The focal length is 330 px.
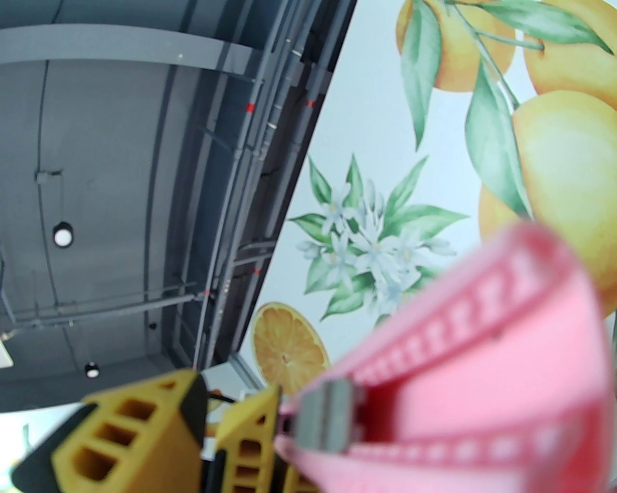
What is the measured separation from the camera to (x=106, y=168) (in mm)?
2097

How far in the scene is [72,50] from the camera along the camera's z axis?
125.6 cm

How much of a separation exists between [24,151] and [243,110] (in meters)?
1.635

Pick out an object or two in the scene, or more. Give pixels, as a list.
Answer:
- blurred knife [481, 376]

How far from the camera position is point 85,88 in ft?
5.381

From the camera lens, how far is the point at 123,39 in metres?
1.430

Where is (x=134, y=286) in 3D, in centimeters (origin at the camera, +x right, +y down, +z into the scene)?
(-153.7, 54.4, 288.0)

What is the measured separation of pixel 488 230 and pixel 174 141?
7.982ft

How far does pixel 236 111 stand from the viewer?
215.7 cm

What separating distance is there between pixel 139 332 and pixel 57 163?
231.2cm

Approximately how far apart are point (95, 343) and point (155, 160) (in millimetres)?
2225

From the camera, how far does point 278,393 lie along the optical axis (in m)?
0.119

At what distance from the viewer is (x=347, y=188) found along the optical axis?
568 millimetres

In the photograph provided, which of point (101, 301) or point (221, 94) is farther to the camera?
point (101, 301)

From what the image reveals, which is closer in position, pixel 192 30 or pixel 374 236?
pixel 374 236

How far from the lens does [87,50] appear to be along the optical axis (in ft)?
4.349

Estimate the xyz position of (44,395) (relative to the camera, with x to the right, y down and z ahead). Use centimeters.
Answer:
(-282.4, 189.4, 238.4)

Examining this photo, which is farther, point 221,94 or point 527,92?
point 221,94
